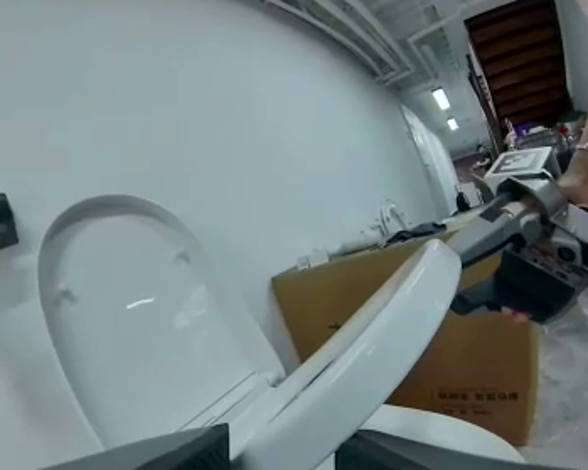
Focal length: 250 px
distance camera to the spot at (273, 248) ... 1047 mm
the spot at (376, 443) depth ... 61 mm
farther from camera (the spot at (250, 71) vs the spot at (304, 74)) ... The spot at (304, 74)
